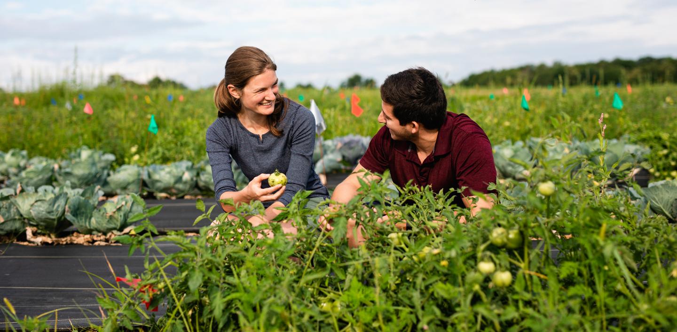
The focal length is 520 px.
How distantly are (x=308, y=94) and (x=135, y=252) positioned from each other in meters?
7.13

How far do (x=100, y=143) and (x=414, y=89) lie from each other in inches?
190

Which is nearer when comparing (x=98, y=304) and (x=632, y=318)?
(x=632, y=318)

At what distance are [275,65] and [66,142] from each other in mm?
4683

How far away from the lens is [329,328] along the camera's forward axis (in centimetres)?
123

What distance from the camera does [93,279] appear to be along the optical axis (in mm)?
2576

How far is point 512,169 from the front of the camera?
418 cm

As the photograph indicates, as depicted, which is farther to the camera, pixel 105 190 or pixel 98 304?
pixel 105 190

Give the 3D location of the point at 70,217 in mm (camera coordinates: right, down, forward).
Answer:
(-1591, 305, 3111)

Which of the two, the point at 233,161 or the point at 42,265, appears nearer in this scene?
the point at 42,265

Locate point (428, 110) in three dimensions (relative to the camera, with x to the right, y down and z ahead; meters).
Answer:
(0.35, -0.22, 2.04)

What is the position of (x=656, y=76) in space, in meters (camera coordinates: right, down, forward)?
(11.07, -3.09, 18.22)

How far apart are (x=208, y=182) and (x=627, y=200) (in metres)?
3.57

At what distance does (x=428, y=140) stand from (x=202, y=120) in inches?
197

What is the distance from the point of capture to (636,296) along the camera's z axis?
45.0 inches

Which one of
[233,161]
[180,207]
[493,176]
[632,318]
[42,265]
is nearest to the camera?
[632,318]

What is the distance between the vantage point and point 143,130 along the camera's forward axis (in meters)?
6.36

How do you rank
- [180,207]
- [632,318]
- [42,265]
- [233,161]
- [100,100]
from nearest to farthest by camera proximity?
1. [632,318]
2. [42,265]
3. [180,207]
4. [233,161]
5. [100,100]

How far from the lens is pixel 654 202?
2.88 meters

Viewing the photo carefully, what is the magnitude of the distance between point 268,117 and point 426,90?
0.87 m

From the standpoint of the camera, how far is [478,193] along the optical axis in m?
1.10

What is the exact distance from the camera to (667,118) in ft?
18.3

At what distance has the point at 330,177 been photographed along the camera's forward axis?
16.0 feet
